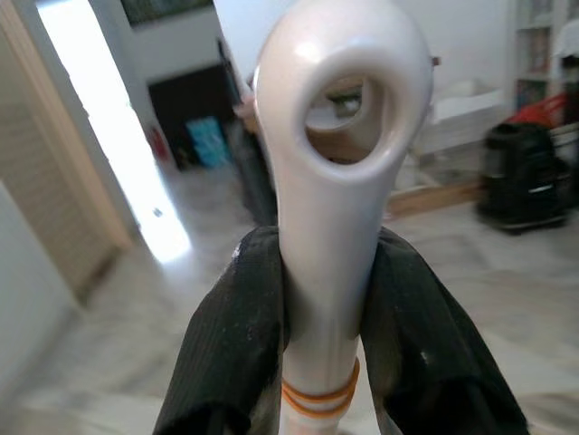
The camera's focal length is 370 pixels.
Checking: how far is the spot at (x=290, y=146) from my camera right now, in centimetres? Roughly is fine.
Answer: around 6 cm
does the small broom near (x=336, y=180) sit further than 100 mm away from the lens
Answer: nope
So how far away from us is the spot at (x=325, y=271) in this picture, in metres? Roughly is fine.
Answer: around 0.07 m
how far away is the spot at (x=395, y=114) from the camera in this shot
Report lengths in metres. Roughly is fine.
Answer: around 0.06 m
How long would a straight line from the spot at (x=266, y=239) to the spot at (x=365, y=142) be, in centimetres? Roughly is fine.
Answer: around 3 cm
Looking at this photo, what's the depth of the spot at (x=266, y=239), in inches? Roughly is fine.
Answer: around 3 in
